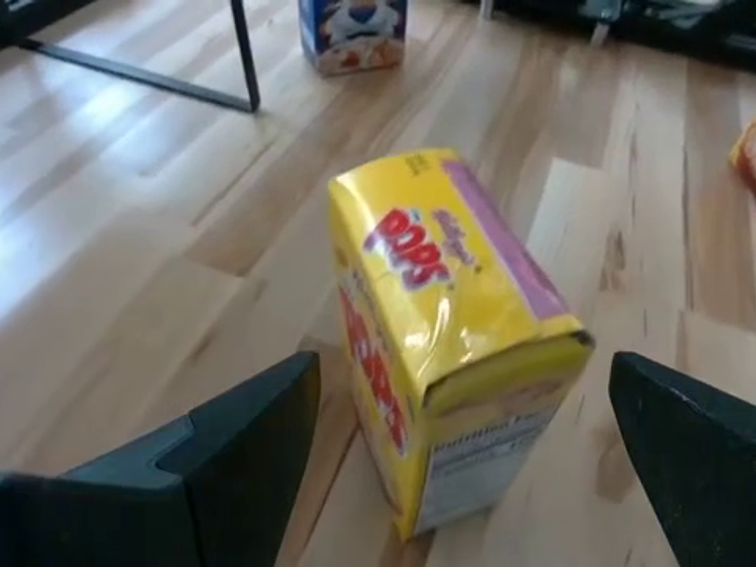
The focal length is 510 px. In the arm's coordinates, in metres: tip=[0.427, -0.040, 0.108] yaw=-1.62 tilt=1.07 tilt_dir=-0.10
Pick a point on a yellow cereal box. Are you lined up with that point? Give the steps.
Yellow cereal box: at (446, 340)
Spot straight below the gripper: (472, 376)
Gap right in the image ~ -0.006 m
Gap up in the image ~ 0.004 m
Image right, in the arm's axes = (cos(yaw), sin(yaw)) = (cos(-1.62), sin(-1.62)) = (-0.049, -0.999)
Image up, in the arm's axes = (-sin(yaw), cos(yaw)) = (0.999, -0.049)
Move = gap right * image right + gap up * image up = -0.006 * (-0.049, -0.999) + 0.004 * (0.999, -0.049) = (0.004, 0.006) m
New position = tip + move = (0.427, -0.040) + (0.004, 0.006) = (0.431, -0.034) m
Length of the move = sqrt(0.004**2 + 0.006**2) = 0.007 m
Lined up (within 0.02 m)? 0.007 < 0.02, so yes
